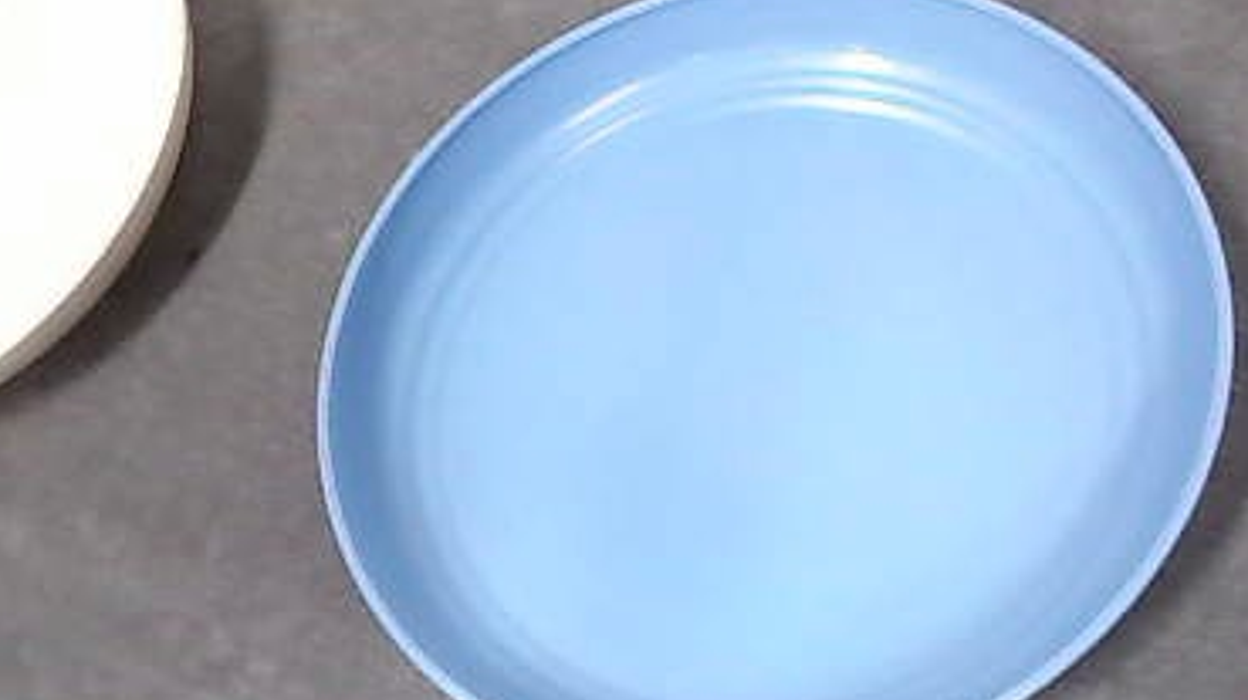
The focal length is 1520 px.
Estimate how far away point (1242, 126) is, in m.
0.352
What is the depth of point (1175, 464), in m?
0.307
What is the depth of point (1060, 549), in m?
0.318
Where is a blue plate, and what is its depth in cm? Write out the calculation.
Location: (776, 370)
Edge pixels: (322, 378), (1226, 378)
Size in pixels = 1226 - 322 = 904 px
Physical size ~ 19.7 cm
Distance from the camera = focal length * physical size / size in pixels = 1520 * 19.7 / 904 = 33.1 cm
